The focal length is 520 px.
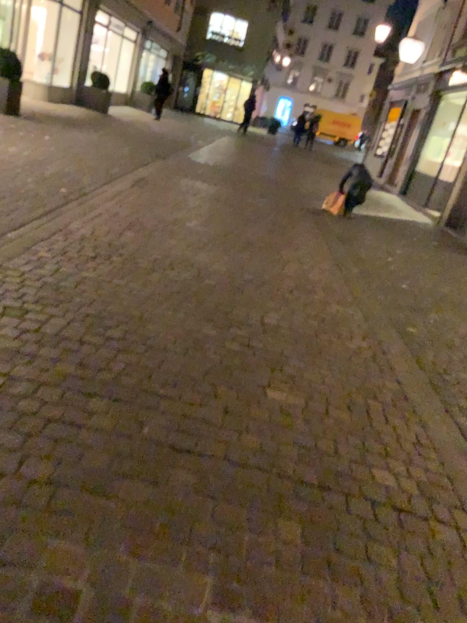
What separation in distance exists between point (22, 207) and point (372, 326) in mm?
3184

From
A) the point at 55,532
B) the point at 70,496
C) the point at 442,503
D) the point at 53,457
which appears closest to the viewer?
the point at 55,532

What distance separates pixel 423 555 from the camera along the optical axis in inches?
73.8

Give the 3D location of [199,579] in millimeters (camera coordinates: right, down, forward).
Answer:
(-95, 782, 1485)

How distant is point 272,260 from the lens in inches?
194

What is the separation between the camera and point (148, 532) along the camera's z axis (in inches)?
62.7

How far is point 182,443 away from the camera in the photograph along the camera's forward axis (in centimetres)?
205

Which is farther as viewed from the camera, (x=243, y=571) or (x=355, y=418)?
(x=355, y=418)

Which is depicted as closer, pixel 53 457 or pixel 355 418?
pixel 53 457

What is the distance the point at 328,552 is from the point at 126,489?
0.70 meters

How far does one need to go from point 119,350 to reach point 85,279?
937 mm

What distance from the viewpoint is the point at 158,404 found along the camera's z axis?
7.41 feet

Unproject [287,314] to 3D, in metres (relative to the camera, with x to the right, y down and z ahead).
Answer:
(0.39, 0.07, 3.74)

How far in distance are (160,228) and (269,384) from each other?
2.70m

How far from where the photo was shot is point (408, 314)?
15.1ft

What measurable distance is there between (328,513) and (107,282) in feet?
6.94

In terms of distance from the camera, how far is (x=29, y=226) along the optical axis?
4176mm

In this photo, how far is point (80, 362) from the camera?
241cm

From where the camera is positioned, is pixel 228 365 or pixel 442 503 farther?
pixel 228 365

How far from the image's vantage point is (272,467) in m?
2.06

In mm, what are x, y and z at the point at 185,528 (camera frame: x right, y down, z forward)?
(-152, 707, 1648)

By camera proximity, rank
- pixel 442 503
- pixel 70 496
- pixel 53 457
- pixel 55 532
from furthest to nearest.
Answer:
pixel 442 503 > pixel 53 457 > pixel 70 496 > pixel 55 532

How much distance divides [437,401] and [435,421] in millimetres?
287
